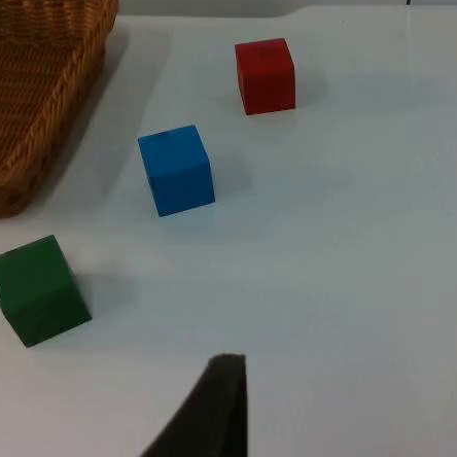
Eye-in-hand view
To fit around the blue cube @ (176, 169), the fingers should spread 2.0 inches.
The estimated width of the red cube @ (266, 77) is 2.1 inches.
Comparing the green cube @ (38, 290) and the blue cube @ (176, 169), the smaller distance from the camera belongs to the green cube.
